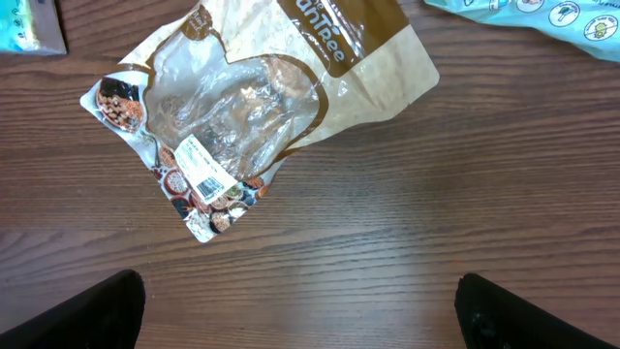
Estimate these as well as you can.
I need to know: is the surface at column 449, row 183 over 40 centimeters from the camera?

no

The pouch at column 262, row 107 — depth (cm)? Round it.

about 22 centimeters

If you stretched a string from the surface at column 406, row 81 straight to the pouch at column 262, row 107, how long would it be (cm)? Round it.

about 10 centimeters

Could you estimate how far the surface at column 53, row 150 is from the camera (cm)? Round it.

about 29 centimeters

